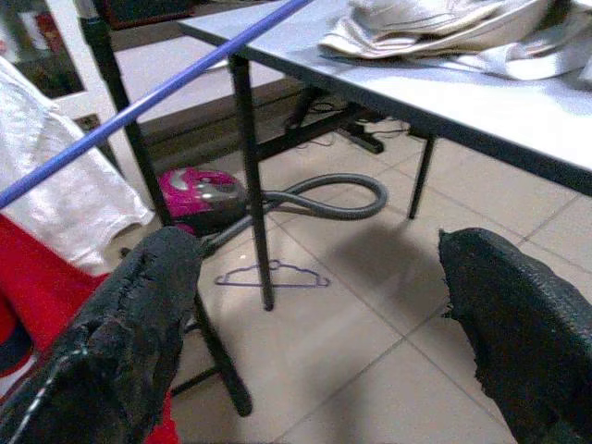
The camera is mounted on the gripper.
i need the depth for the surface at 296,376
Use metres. Estimated at 0.90 metres.
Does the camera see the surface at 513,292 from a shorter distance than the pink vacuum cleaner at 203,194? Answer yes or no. yes
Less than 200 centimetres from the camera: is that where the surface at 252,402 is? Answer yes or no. yes
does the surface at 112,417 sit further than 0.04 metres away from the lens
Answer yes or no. yes
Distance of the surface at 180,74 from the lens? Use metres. Depth: 0.27 metres.
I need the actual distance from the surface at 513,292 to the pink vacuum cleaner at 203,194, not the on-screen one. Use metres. That's roughly 1.26 metres.
